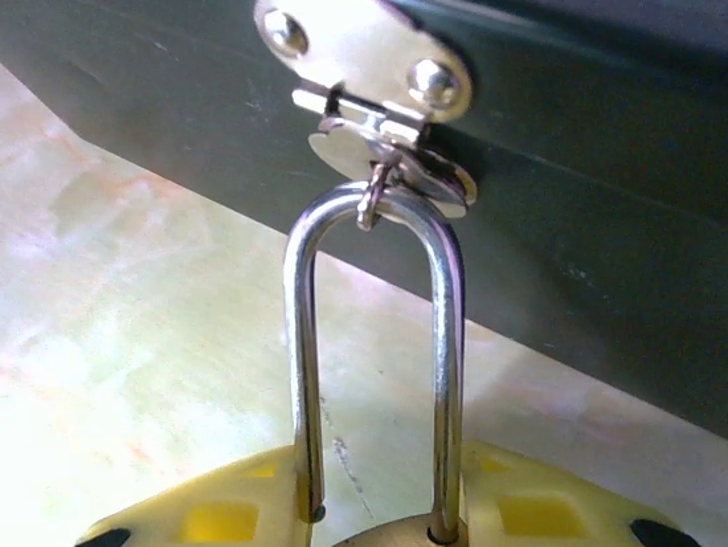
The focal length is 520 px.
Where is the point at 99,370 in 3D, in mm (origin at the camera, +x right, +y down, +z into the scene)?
(-63, 23, 124)

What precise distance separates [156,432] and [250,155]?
0.065 metres

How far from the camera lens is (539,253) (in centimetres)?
8.7

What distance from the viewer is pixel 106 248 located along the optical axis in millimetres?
136

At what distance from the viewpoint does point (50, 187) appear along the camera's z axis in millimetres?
146

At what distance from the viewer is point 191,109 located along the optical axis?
4.07 inches

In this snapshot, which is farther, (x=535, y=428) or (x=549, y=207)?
(x=535, y=428)

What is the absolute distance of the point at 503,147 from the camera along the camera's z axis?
0.070 metres

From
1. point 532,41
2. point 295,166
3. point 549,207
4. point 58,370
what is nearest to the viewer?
point 532,41

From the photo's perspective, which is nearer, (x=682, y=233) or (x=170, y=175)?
(x=682, y=233)

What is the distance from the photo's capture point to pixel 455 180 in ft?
0.265

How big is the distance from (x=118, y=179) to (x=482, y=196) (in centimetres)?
10.8

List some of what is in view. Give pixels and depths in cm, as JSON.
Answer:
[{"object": "metal hasp", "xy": [365, 66], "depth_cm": 6.8}]

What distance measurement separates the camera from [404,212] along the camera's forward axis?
0.077 m

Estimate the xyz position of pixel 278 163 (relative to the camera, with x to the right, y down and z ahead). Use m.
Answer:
(-0.017, -0.022, 0.103)

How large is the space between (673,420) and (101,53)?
5.39 inches

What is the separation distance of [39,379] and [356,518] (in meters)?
0.084

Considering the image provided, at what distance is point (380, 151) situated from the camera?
7.8 cm
